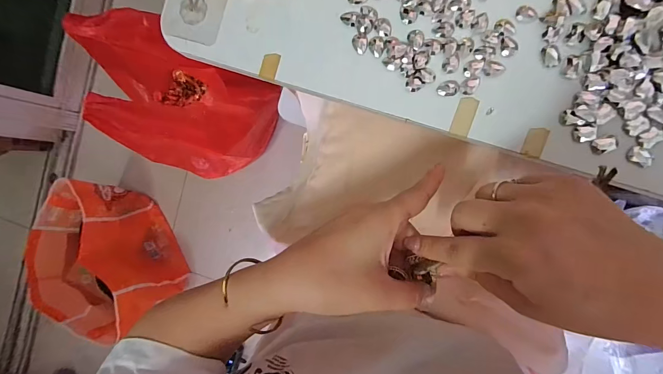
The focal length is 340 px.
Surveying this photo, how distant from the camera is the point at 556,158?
0.270m

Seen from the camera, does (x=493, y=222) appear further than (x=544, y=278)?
Yes

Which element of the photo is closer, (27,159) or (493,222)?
(493,222)

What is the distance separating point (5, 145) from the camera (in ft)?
2.792

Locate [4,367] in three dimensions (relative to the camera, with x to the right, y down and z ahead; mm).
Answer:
(-976, 537, 1010)

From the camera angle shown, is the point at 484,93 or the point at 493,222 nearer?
the point at 493,222

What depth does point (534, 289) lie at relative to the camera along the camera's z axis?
0.168 m

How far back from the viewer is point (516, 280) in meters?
0.171

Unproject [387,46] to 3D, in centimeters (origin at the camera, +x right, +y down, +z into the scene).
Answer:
(4.8, -11.9, 28.8)

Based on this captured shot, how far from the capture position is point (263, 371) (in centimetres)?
27.8

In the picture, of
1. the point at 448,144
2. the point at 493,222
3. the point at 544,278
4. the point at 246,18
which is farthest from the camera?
the point at 448,144

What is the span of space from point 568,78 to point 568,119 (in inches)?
1.25

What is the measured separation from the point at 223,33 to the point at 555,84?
28.9 cm

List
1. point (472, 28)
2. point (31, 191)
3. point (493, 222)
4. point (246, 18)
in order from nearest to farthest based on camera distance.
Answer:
1. point (493, 222)
2. point (472, 28)
3. point (246, 18)
4. point (31, 191)

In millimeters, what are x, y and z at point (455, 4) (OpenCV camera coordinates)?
(103, -150, 280)

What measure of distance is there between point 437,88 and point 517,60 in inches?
2.56

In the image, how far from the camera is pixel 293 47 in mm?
303

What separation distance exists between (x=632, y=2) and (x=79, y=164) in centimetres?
118.4

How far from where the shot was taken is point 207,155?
74.1 centimetres

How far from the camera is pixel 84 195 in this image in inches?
30.53

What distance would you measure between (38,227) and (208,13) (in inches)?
28.84

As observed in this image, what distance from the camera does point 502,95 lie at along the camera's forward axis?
0.276 meters

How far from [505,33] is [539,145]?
0.312ft
